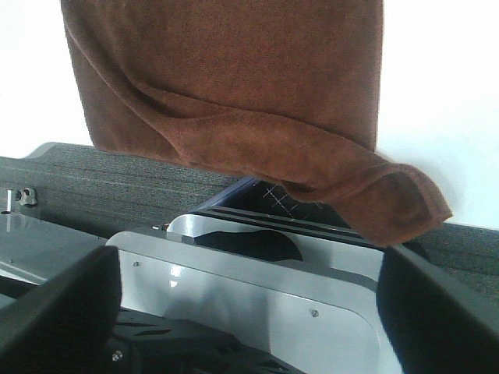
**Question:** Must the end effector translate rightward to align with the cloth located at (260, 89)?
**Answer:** Yes

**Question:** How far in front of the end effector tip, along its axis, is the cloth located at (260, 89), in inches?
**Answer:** 8.4 inches

